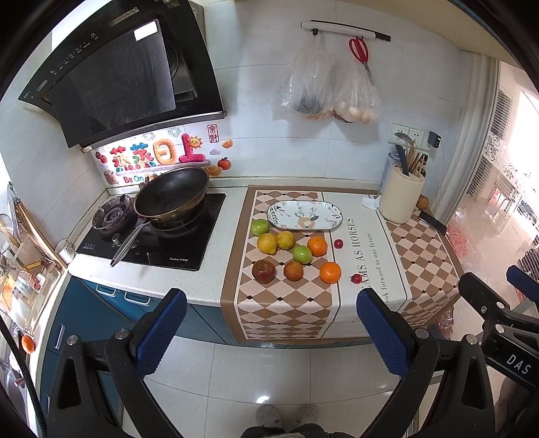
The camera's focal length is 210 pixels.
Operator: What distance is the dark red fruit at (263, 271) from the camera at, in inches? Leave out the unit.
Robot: 21.7
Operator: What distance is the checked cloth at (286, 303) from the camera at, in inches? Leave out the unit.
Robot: 20.9
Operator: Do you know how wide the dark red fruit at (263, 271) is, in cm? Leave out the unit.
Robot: 6.5
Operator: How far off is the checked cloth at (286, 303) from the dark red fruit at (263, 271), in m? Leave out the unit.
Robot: 0.106
